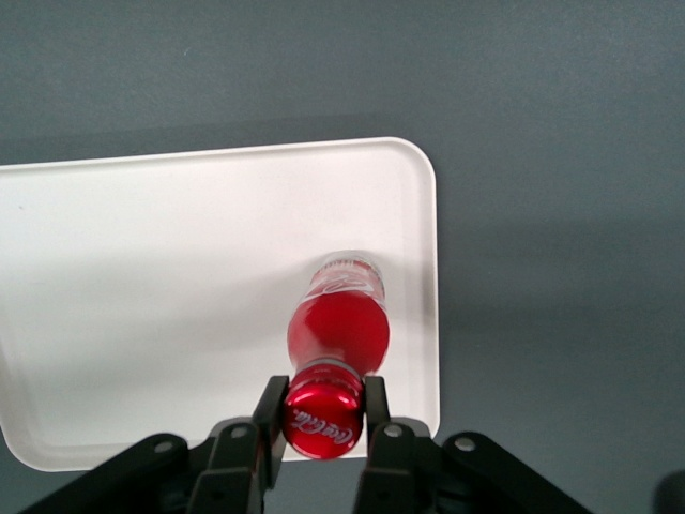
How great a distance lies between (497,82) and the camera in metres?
0.296

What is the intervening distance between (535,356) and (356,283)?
208 millimetres

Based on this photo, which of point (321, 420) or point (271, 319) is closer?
point (321, 420)

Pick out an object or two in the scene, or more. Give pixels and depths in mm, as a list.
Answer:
- coke bottle (337, 321): 191 mm
- pale pink tray (161, 278): 332 mm

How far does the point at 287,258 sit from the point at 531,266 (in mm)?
196

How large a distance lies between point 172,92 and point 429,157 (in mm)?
195

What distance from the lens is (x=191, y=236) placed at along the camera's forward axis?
1.061ft

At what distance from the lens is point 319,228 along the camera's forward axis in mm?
322

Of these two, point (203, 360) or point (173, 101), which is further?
point (203, 360)

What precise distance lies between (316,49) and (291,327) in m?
0.202

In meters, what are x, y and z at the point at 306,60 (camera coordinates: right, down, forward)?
(-0.029, -0.141, 0.293)

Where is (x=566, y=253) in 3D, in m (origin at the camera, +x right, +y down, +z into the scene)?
(0.175, -0.003, 0.328)

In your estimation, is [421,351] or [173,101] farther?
[421,351]

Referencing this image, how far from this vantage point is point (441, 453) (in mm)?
103

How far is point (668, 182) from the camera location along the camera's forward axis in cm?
31.3

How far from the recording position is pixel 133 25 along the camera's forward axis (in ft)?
0.943

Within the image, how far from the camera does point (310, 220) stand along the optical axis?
320mm

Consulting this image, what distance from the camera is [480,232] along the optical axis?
32.4 cm
